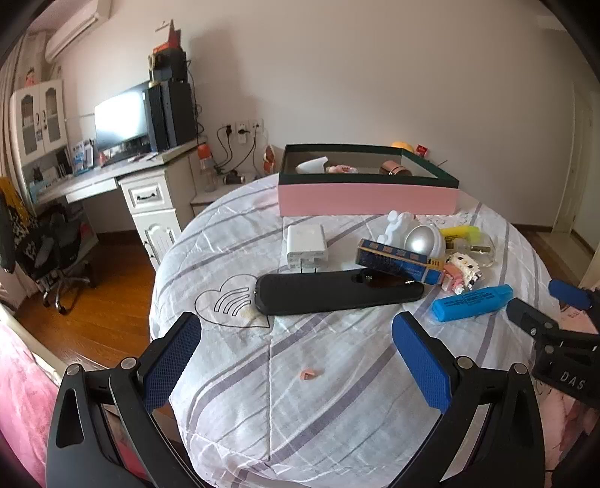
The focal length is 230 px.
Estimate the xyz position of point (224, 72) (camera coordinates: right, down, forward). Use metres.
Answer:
(-0.412, -1.030, 1.032)

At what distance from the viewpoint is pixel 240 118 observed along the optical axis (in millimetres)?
1206

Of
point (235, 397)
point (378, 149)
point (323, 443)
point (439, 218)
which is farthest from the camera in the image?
point (378, 149)

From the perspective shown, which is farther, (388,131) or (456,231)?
(388,131)

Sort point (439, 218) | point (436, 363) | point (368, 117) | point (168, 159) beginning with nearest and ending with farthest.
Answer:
point (436, 363), point (439, 218), point (168, 159), point (368, 117)

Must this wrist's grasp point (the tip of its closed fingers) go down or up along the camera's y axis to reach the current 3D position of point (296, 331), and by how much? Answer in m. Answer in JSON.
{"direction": "down", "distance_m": 0.027}

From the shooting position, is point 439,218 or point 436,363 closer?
point 436,363

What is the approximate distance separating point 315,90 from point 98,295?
6.238 feet

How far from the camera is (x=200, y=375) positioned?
0.133 meters

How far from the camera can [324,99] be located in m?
1.144

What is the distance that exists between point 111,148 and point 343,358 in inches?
75.28

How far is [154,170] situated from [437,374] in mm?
1103

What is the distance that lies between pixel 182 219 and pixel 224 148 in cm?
55.9

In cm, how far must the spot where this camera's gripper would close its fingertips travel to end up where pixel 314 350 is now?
4.2

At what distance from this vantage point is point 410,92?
1.067m

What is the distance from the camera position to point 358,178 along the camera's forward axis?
0.287m

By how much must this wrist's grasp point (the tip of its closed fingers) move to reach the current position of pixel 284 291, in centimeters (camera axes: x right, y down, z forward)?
(-0.7, 0.1, 5.4)

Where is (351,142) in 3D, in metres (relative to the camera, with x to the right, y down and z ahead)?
(0.350, -0.642, 1.285)

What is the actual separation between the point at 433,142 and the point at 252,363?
1.657m

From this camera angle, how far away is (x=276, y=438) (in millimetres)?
99

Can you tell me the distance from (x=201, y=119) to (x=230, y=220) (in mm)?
1264

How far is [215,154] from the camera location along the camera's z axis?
4.330ft

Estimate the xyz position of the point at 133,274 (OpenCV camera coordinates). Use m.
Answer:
(-1.107, 0.189, 1.310)

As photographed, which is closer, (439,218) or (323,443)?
(323,443)

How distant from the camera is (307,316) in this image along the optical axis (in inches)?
6.82

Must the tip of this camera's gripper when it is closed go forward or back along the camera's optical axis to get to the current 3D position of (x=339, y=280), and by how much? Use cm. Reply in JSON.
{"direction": "forward", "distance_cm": 5.8}

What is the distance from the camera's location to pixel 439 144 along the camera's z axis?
4.065 ft
